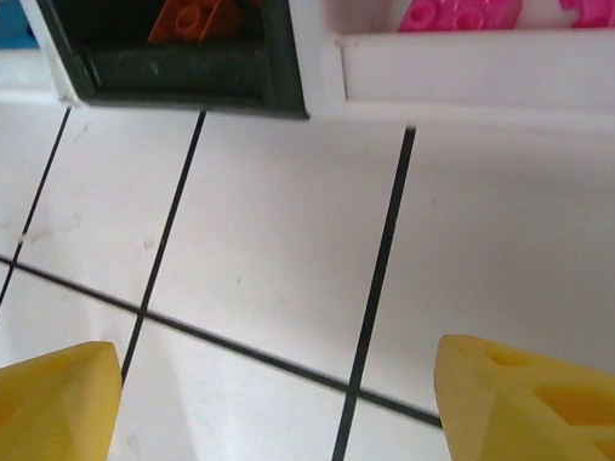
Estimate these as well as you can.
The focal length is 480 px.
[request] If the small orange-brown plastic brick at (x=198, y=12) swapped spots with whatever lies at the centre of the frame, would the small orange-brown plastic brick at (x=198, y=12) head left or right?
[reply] Right
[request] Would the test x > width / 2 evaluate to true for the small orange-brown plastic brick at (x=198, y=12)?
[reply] No
